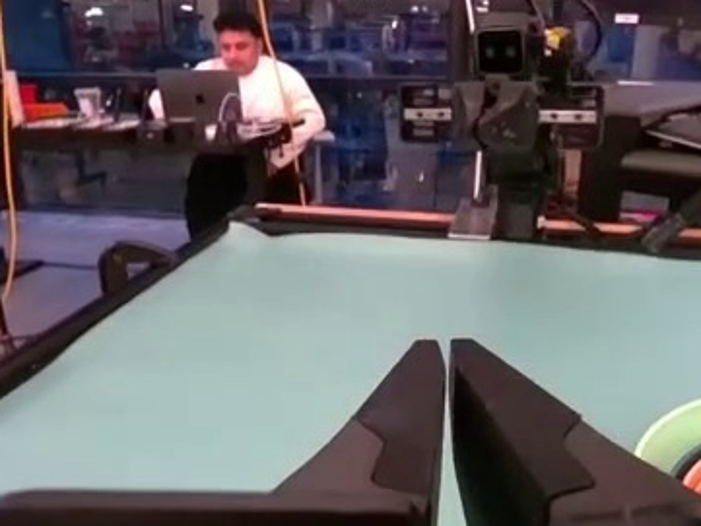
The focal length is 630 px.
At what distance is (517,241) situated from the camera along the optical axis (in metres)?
0.749

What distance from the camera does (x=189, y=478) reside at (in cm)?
36.7

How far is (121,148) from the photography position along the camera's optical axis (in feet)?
6.898

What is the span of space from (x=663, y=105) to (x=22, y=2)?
11.935 ft

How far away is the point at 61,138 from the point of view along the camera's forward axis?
2.135 metres

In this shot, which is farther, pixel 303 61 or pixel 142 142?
pixel 303 61

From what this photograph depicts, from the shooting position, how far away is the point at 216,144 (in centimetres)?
210.8

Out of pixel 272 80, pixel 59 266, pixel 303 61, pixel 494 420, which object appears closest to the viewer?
pixel 494 420

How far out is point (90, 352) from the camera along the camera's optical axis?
515 millimetres

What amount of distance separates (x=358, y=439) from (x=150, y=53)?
3877 mm

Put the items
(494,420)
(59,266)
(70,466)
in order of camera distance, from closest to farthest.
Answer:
1. (494,420)
2. (70,466)
3. (59,266)

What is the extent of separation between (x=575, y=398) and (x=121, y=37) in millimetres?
3713

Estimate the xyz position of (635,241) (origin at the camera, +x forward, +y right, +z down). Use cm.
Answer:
(70.2, 32.7, -2.4)

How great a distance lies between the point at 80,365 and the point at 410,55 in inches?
124.92

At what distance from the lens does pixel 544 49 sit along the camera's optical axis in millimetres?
544

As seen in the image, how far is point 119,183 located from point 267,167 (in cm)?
162.6

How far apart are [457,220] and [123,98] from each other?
1.925 m

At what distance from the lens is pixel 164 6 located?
3503mm

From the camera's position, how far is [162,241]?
3.327 meters

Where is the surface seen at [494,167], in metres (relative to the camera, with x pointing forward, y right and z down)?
(0.725, 0.168, -0.111)

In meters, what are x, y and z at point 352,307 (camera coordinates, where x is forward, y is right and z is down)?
(0.588, 0.003, 0.041)

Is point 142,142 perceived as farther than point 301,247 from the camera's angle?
Yes

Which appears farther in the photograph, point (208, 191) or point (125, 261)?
point (208, 191)
